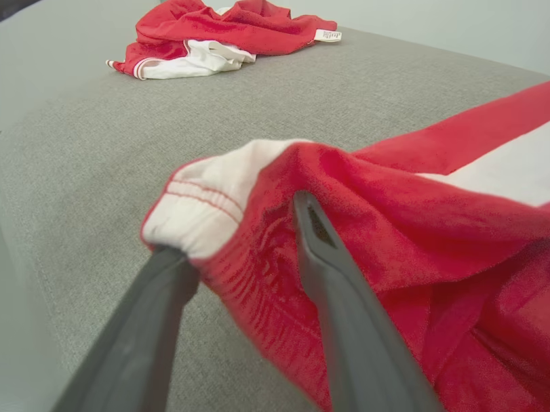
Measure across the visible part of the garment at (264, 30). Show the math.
Actual size ≈ 26.1 cm
Endpoints: (137, 39), (336, 25)
Size in the image = √((336 - 137)² + (39 - 25)²) = 199 px
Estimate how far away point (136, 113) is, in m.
0.330
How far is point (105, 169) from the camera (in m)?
0.276
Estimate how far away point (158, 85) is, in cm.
36.8
